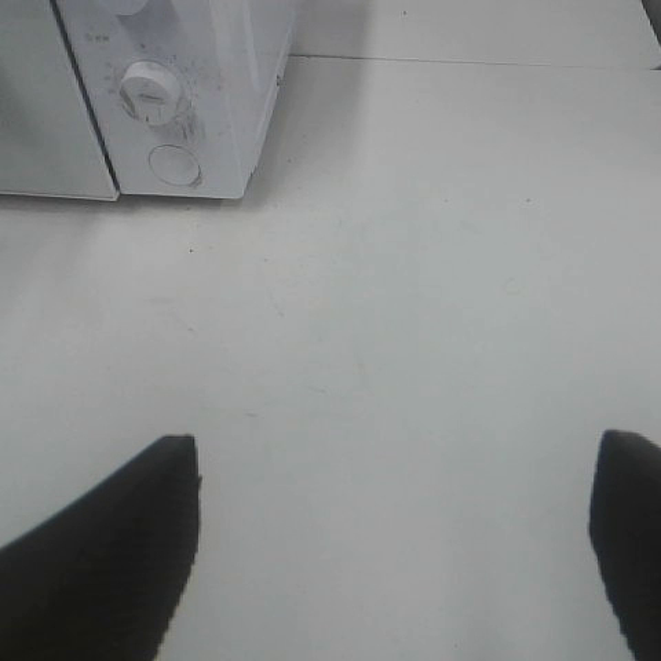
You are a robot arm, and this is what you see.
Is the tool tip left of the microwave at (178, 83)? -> Nope.
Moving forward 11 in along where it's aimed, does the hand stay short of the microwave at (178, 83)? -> Yep.
